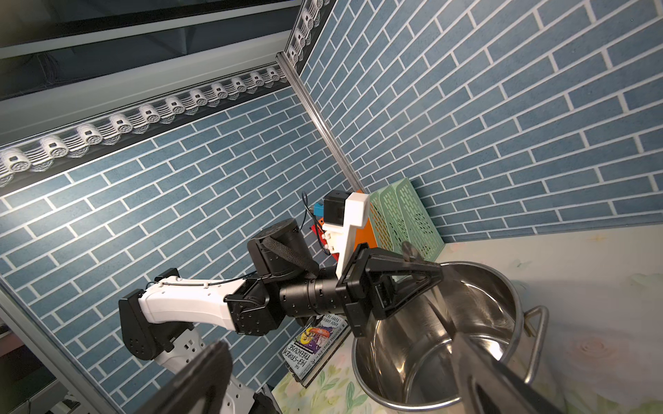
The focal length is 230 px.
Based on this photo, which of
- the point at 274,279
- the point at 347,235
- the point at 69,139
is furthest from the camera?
the point at 69,139

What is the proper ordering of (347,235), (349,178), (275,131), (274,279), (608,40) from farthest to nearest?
1. (349,178)
2. (275,131)
3. (608,40)
4. (274,279)
5. (347,235)

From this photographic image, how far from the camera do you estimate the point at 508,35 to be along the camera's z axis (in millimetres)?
487

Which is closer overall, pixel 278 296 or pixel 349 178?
pixel 278 296

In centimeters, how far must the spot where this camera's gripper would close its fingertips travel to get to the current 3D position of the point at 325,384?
64.6

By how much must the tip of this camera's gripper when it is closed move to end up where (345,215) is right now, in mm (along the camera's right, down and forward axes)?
(12, -49, 173)

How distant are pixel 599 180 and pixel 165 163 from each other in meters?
1.135

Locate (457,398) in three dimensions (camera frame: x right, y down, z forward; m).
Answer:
(0.128, 0.179, 0.243)

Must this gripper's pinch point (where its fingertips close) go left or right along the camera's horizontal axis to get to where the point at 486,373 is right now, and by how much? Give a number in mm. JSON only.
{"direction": "right", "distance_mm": 47}

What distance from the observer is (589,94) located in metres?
0.455

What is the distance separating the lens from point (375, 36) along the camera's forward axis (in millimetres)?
669

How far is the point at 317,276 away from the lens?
12.07 inches

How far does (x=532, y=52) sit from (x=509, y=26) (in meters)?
0.069

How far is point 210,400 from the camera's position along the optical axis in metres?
0.082

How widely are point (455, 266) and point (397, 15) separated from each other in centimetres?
59.6

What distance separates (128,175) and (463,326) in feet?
3.120

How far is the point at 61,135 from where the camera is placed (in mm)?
628

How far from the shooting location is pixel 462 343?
87 mm

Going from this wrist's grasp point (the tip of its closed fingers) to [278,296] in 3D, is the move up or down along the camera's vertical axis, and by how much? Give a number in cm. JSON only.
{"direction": "down", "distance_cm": 5.7}

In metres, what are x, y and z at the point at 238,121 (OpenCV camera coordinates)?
(-0.351, -0.318, 0.853)

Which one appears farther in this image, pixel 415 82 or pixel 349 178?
pixel 349 178

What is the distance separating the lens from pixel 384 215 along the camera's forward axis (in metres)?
0.817

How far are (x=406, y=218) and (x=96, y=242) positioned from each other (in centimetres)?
91.0

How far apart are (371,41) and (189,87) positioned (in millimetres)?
616

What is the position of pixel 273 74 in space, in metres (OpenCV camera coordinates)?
(-0.246, -0.528, 0.937)

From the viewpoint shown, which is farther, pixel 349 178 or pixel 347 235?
pixel 349 178

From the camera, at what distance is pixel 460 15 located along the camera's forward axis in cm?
52.1
